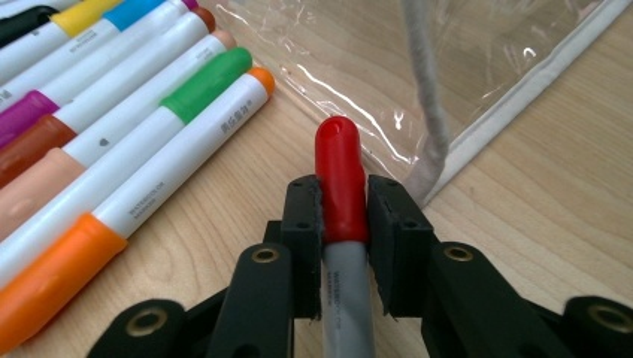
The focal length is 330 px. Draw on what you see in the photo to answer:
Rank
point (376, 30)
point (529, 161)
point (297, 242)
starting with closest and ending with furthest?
point (297, 242) < point (529, 161) < point (376, 30)

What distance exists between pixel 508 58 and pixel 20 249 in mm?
217

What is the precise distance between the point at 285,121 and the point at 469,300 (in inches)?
4.32

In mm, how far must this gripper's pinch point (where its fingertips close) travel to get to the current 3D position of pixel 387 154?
36

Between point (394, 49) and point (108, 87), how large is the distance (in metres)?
0.137

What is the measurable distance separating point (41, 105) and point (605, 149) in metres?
0.235

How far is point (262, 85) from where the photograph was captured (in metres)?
0.141

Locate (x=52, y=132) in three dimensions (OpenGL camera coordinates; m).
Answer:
(-0.104, 0.019, -0.127)

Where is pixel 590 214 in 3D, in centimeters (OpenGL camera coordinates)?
(10.3, -1.3, -12.1)

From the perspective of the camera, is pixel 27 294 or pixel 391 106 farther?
pixel 391 106

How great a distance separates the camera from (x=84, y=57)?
15.2cm

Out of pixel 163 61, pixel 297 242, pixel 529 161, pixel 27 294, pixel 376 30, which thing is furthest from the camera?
pixel 376 30

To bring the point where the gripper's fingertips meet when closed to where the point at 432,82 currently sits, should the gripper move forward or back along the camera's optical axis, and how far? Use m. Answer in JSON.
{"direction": "back", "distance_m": 0.030}

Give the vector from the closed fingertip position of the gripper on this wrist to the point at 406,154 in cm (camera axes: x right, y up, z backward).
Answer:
(2.9, 1.7, -2.3)

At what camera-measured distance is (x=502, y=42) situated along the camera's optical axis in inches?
6.63

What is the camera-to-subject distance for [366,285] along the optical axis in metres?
0.084

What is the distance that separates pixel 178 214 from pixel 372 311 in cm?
8.1

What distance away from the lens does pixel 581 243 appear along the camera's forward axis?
0.379ft

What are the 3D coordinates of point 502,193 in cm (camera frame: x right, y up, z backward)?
(7.3, -0.6, -12.6)

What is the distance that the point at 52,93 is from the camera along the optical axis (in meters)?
0.137

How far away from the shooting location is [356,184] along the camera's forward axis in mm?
96

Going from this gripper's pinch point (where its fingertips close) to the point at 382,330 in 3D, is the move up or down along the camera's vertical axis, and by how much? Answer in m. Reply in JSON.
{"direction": "down", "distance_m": 0.038}

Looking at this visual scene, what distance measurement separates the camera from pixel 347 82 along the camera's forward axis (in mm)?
156

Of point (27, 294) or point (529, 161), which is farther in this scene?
point (529, 161)

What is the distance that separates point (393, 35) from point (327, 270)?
0.139m

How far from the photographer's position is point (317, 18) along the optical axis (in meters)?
0.181
